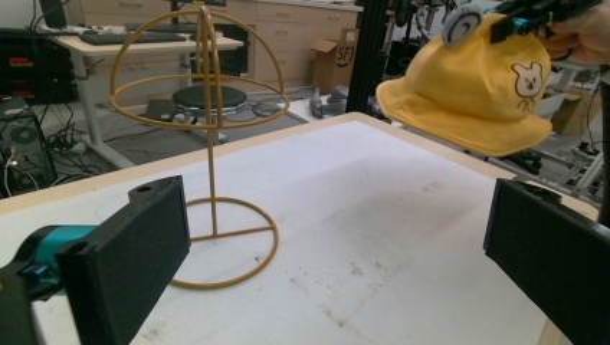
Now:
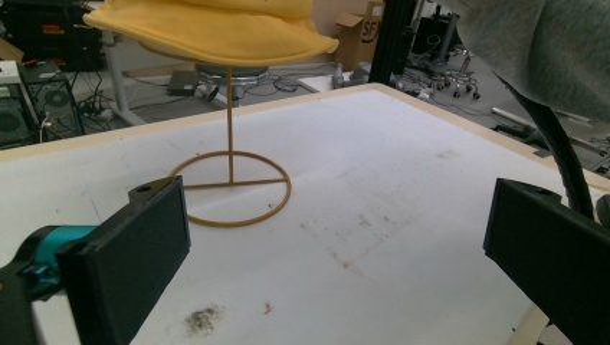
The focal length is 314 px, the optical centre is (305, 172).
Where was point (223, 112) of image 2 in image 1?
[204, 152]
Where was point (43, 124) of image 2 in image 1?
[9, 163]
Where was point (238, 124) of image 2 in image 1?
[219, 166]
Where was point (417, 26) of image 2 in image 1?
[389, 49]
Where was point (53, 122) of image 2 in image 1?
[20, 160]
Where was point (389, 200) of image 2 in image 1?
[379, 243]
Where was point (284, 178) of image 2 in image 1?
[270, 226]
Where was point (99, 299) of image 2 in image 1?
on the gripper
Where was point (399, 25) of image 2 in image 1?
[373, 52]
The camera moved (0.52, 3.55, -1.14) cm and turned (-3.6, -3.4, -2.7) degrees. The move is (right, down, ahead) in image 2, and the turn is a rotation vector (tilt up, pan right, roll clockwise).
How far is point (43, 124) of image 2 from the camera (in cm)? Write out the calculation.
In image 1: (9, 163)
Lens distortion: small
Corrected for the turn = (9, 163) rotated by (3.6, 3.4, 2.7) degrees = (42, 131)
Shift in y = 131 - 124 = 7 px, too small to triangulate
Depth ≈ 131.9 cm
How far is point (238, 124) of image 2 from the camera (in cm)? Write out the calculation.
In image 1: (219, 166)
Lens distortion: small
Corrected for the turn = (219, 166) rotated by (3.6, 3.4, 2.7) degrees = (239, 143)
Shift in y = 143 - 124 = 19 px
Pixels from centre = 143 - 172 = -29 px
Depth = (focal length · move down - pixels from centre · move ahead) / shift = (314 · 3.55 - (-29) · (-1.14)) / 19 = (1114.7 - 33.06) / 19 = 1081.64 / 19 = 56.9 cm
